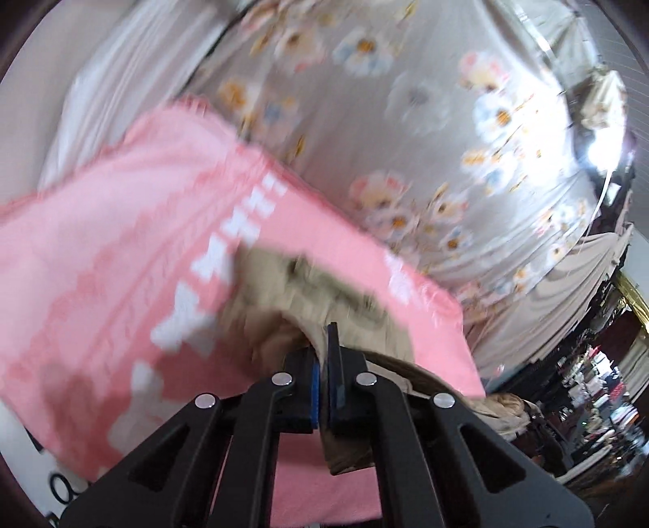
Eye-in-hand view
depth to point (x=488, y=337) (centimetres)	114.5
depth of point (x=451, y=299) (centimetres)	116.7
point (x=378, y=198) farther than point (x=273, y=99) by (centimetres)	21.0
